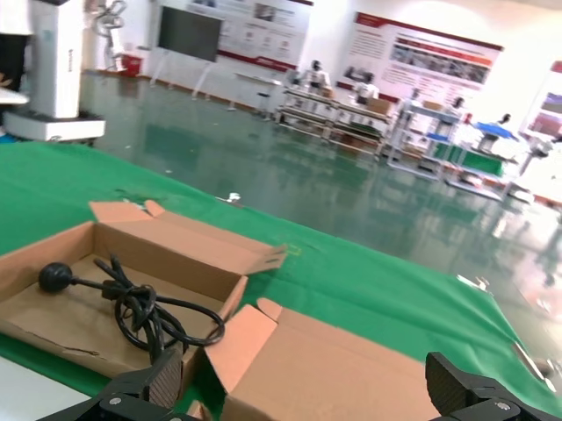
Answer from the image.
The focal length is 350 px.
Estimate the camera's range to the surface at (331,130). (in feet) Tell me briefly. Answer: It's about 20.8 feet away.
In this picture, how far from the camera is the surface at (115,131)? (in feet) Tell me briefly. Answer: Its depth is about 13.4 feet.
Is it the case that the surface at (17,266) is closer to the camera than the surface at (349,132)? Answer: Yes.
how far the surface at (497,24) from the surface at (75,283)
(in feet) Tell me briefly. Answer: Somewhere around 23.2 feet.
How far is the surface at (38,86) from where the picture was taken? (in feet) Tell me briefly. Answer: Roughly 8.5 feet from the viewpoint.
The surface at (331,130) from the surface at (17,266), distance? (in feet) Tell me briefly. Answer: Just about 20.5 feet.
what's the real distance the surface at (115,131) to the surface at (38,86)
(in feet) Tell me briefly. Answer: It's about 4.8 feet.
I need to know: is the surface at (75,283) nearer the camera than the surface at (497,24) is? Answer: Yes.
